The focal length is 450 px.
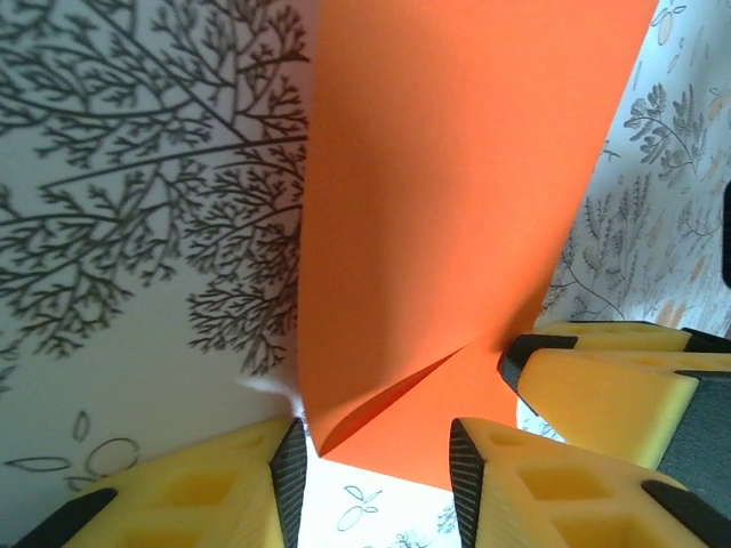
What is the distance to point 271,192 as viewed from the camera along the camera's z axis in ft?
0.234

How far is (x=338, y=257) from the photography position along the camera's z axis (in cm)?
8.4

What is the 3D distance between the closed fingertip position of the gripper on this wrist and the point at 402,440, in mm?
31

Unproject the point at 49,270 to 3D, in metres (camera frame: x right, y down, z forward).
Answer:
(-0.040, -0.001, 0.055)

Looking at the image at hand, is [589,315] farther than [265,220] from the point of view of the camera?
Yes

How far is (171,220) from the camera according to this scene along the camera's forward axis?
0.063 m

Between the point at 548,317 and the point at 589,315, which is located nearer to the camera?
the point at 548,317

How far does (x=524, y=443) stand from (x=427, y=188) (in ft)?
0.165

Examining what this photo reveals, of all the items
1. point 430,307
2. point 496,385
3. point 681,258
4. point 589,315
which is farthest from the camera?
point 681,258

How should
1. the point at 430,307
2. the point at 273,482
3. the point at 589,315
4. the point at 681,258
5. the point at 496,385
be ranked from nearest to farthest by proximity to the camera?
the point at 273,482, the point at 430,307, the point at 496,385, the point at 589,315, the point at 681,258

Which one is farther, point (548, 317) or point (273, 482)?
point (548, 317)

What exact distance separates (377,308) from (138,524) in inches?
2.15

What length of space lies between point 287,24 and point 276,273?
0.039 m

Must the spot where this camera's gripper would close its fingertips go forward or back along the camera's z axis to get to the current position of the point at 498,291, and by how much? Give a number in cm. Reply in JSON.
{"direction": "forward", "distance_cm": 2.9}

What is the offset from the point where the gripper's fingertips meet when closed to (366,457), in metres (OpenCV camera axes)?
(-0.003, 0.013, 0.021)

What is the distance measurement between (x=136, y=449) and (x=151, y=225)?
37mm

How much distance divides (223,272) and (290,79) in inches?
1.24

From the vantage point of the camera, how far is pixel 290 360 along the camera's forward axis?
0.087m

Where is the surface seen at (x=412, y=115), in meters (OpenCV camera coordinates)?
(0.008, -0.029, 0.082)

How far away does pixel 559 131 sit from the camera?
11.4 centimetres

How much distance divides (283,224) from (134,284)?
25mm

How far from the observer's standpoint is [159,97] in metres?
0.056

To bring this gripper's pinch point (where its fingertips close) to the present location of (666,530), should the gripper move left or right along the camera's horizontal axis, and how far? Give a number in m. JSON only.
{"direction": "right", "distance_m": 0.034}

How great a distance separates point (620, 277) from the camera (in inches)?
7.88

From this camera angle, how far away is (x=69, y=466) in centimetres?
6.5

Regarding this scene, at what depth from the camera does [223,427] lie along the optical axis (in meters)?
0.082

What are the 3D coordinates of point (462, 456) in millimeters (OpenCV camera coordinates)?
(17, 34, 83)
